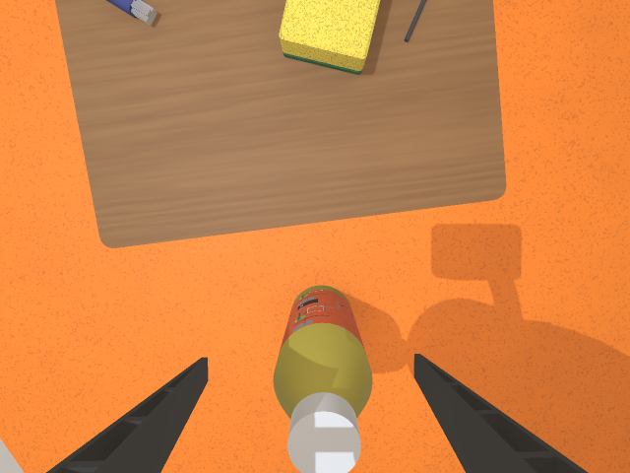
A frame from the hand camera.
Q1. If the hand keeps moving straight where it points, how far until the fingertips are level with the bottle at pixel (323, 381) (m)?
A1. 0.007 m

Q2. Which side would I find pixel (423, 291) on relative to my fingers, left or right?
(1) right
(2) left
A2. 1

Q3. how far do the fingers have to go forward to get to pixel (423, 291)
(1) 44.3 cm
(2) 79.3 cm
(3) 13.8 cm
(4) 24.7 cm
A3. 3

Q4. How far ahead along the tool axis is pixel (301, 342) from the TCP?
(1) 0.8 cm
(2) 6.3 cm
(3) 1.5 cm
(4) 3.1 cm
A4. 4

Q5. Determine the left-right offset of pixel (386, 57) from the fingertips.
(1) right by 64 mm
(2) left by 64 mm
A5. 1

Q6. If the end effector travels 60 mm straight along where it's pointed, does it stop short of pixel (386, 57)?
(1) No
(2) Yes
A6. 2

